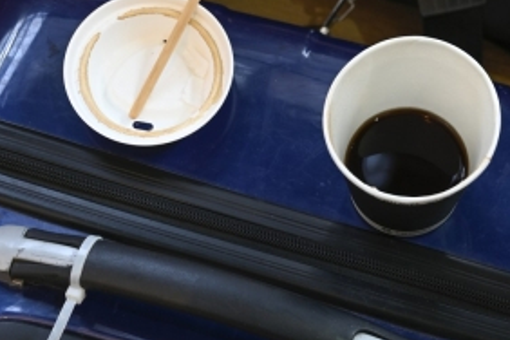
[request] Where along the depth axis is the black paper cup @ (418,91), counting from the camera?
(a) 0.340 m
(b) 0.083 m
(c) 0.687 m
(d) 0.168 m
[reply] (c)
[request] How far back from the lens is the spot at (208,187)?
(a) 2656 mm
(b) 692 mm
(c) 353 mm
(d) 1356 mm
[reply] (b)
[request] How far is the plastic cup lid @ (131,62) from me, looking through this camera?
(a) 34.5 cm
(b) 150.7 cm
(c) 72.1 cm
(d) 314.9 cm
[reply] (c)
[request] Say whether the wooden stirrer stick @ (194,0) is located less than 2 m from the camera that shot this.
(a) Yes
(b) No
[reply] (a)
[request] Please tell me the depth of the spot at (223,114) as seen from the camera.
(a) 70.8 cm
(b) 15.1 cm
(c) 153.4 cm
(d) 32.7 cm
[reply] (a)
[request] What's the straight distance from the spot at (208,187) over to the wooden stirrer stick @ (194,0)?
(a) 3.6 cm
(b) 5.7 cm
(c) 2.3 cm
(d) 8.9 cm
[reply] (d)
